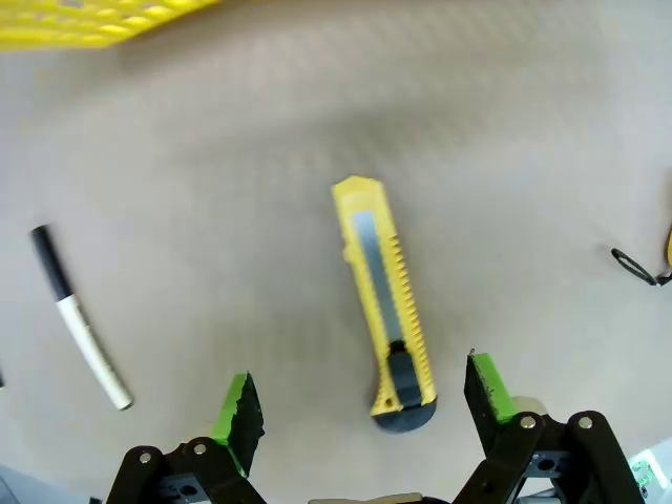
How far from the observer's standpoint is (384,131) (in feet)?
0.563

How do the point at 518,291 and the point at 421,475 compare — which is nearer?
the point at 518,291

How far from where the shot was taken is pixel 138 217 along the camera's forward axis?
0.191 metres

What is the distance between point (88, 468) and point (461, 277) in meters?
0.361

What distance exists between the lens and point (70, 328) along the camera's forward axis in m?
0.217

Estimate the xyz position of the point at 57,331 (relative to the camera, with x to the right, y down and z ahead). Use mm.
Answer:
(-206, 46, 220)

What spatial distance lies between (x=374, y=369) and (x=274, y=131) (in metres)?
0.138

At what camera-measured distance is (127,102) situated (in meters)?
0.173

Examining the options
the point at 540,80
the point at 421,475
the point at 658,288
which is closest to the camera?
the point at 540,80

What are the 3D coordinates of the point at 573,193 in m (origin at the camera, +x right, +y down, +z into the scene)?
(0.124, -0.039, 0.172)

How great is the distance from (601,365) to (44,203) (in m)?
0.379

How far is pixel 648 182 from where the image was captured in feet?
0.542

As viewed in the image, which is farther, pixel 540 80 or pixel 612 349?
pixel 612 349

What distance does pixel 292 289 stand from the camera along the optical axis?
19.7 centimetres

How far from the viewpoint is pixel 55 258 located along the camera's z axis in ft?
0.650

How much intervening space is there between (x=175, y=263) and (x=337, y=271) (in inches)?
3.55

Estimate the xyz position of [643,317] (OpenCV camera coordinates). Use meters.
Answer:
(0.197, 0.032, 0.190)

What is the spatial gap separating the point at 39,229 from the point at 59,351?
0.095 m

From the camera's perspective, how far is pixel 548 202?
0.175 metres

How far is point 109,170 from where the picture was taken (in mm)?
184

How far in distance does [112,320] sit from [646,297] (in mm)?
342

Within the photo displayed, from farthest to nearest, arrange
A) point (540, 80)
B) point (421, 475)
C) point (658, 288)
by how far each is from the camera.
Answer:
point (421, 475) > point (658, 288) > point (540, 80)
